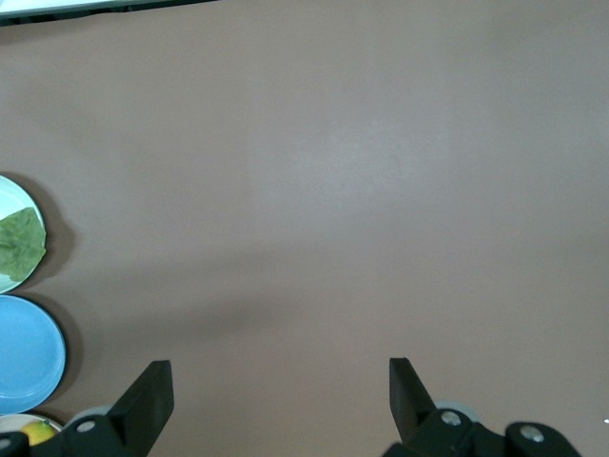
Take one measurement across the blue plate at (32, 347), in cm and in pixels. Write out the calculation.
Physical size: about 17.2 cm
Edges: (32, 303), (32, 407)
Size in the image = 407 - 303 = 104 px
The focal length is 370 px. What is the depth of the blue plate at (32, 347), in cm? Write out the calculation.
Depth = focal length * physical size / size in the image = 370 * 17.2 / 104 = 61.2 cm
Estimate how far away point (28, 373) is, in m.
0.62
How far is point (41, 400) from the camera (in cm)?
60.2
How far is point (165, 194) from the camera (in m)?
0.62
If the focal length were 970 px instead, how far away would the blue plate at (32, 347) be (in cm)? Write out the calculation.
Depth = focal length * physical size / size in the image = 970 * 17.2 / 104 = 160.4 cm
